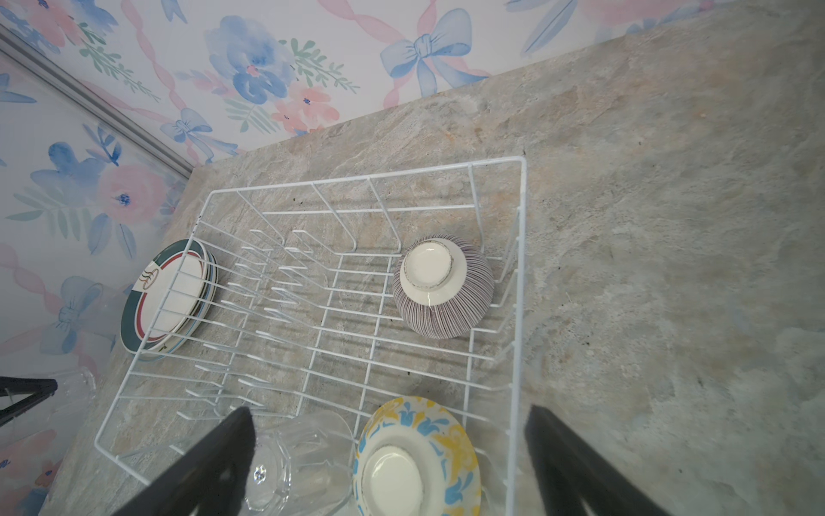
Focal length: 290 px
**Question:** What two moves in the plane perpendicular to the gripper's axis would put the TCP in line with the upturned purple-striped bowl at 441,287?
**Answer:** 0.052 m right; 0.060 m down

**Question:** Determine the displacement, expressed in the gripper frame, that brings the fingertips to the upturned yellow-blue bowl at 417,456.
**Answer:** 0.024 m right; 0.149 m down; 0.078 m forward

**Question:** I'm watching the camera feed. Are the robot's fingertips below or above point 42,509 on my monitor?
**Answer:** above

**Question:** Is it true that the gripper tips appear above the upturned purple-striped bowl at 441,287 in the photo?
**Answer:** no

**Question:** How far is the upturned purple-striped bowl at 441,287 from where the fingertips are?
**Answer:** 0.190 m

